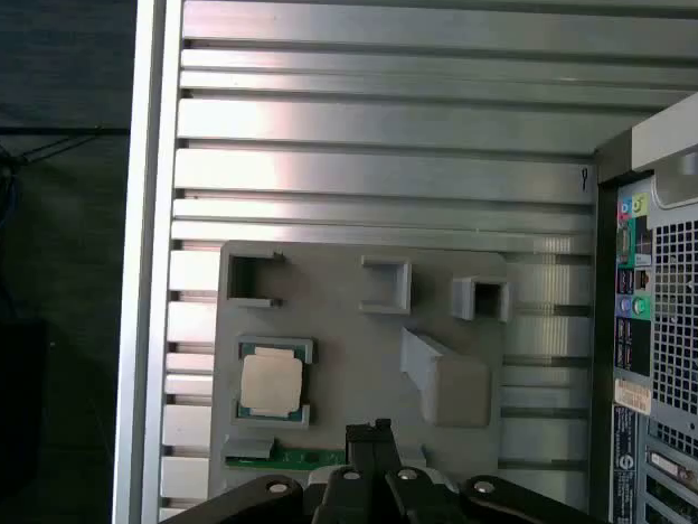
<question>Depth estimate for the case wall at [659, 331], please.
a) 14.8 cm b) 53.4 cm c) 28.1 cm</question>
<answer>c</answer>
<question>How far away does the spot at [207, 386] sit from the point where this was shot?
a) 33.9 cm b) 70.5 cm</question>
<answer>a</answer>
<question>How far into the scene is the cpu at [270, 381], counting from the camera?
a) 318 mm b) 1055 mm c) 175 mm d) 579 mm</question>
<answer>a</answer>
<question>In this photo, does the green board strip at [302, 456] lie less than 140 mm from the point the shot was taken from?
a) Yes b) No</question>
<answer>b</answer>
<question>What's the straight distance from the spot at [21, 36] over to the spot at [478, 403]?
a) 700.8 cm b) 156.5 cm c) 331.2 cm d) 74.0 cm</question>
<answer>b</answer>
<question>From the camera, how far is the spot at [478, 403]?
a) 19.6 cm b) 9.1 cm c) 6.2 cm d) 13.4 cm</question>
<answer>a</answer>
